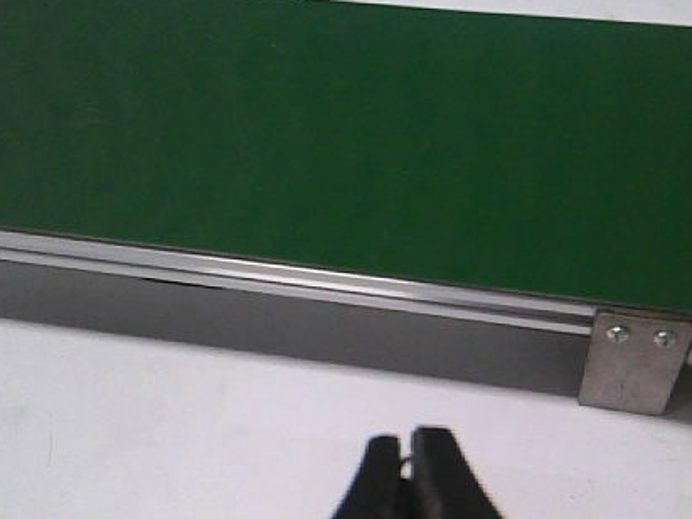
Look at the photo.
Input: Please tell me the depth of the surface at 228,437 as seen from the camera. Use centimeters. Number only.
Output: 34.4
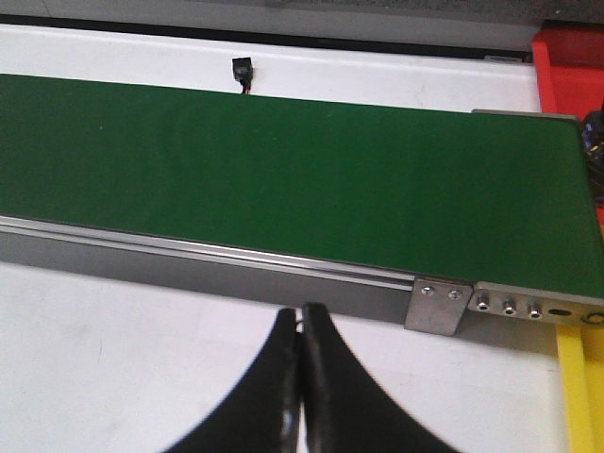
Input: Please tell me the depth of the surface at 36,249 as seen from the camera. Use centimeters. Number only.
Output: 35.3
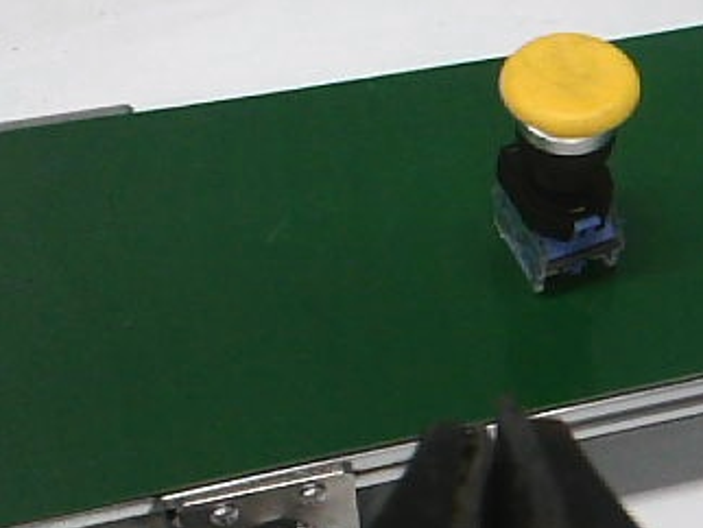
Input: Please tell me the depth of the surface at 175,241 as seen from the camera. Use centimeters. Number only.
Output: 35.9
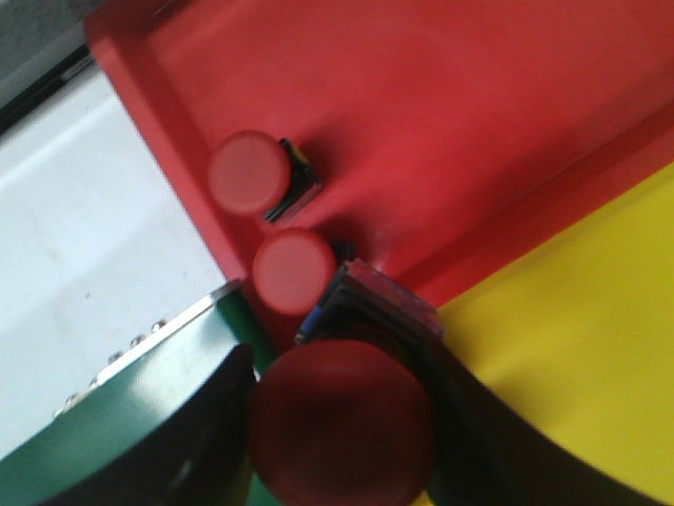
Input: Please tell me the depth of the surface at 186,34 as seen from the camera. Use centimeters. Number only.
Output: 32.4
